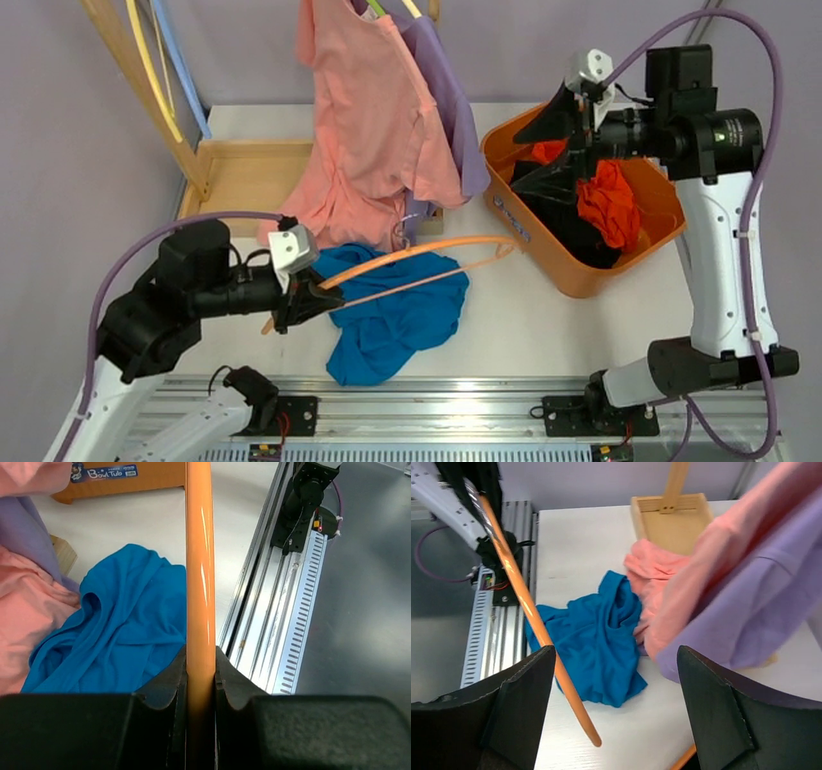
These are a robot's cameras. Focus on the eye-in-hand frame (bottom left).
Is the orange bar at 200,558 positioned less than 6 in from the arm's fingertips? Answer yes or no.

yes

